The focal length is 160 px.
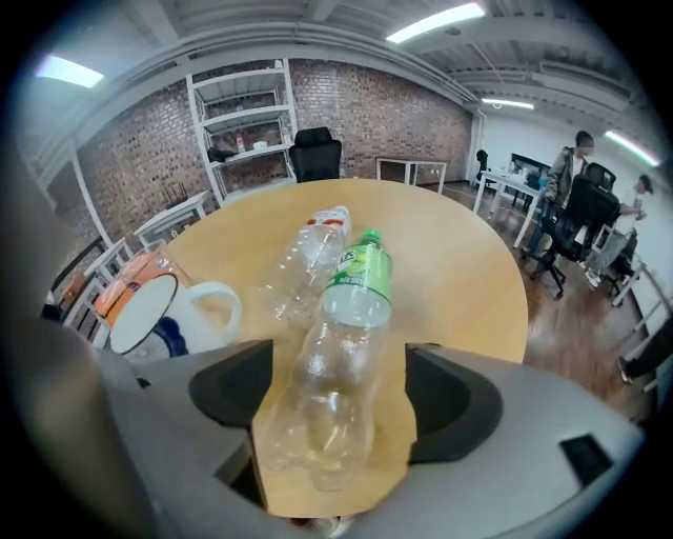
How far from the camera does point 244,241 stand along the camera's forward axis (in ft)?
1.072

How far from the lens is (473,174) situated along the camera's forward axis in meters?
3.803

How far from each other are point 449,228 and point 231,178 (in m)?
2.514

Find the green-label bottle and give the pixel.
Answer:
(342, 359)

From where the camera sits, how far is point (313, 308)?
0.172 m

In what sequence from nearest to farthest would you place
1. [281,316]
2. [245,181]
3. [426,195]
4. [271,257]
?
1. [281,316]
2. [271,257]
3. [426,195]
4. [245,181]

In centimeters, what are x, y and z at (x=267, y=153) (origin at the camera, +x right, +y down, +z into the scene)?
(-95.6, -148.0, 177.1)

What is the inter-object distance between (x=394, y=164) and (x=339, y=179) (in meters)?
2.847

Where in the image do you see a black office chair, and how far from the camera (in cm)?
[317, 153], 131.8 cm

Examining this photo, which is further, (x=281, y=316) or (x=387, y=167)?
(x=387, y=167)

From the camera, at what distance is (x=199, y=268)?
0.262 m

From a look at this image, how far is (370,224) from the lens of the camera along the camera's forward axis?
1.081 ft

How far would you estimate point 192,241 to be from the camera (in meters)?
0.378

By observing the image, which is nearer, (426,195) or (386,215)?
(386,215)

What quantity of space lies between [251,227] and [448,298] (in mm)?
444

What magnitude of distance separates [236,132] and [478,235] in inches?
102.73

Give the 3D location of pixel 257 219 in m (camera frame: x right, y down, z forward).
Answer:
(-0.243, -0.131, 0.433)

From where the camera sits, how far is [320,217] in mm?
216

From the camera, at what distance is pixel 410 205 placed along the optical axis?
404 millimetres
